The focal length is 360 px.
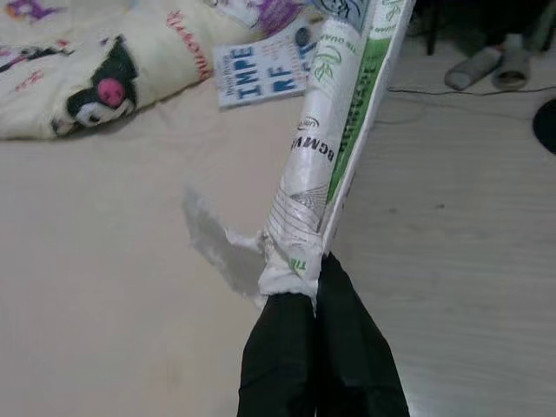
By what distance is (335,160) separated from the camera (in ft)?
0.355

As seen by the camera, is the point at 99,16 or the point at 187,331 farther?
the point at 99,16

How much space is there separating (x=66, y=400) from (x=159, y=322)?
0.341 feet

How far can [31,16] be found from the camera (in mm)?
847

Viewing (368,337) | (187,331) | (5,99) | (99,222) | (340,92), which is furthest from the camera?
(5,99)

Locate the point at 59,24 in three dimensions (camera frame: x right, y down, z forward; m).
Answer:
(-0.523, -0.438, 0.831)

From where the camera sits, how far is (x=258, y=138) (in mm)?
541

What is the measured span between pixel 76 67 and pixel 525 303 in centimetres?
104.3

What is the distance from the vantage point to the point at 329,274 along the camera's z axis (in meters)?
0.086

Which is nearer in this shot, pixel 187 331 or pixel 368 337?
pixel 368 337

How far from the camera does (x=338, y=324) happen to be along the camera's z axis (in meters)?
0.070

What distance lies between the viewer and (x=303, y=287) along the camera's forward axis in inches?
3.19

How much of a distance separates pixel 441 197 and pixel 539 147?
0.356 meters

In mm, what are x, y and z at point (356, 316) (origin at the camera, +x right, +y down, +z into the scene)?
(15, 21, 71)

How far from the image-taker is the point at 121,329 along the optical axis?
0.371 m

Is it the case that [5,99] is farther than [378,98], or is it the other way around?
[5,99]

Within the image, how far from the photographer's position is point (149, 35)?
60.6cm

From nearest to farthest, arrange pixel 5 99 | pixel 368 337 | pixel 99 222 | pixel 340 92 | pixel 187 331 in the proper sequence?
pixel 368 337
pixel 340 92
pixel 187 331
pixel 99 222
pixel 5 99

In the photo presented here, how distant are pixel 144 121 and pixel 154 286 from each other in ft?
1.071

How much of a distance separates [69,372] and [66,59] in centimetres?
60.6

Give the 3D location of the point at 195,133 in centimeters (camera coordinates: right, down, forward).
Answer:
(-13.7, -12.2, 56.7)

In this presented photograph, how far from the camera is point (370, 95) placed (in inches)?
4.62
